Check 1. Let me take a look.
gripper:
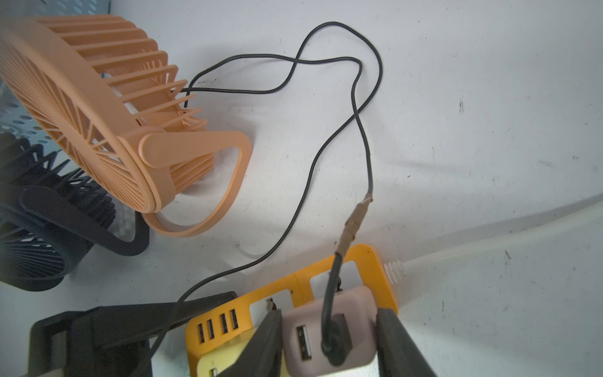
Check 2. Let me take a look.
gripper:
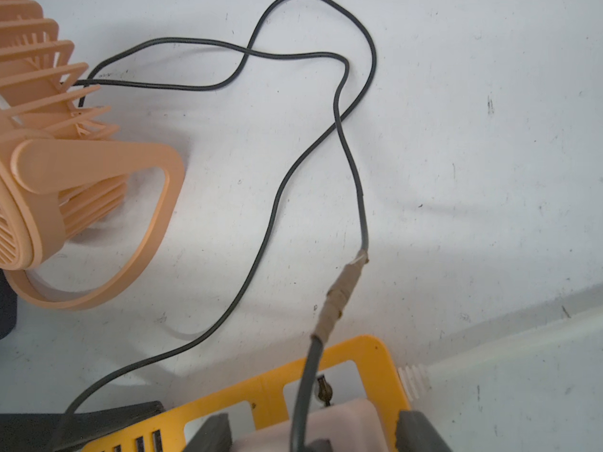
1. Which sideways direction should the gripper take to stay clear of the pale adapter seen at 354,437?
left
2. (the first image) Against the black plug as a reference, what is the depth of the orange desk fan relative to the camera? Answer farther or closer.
farther
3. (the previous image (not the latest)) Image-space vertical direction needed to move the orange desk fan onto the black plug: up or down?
down
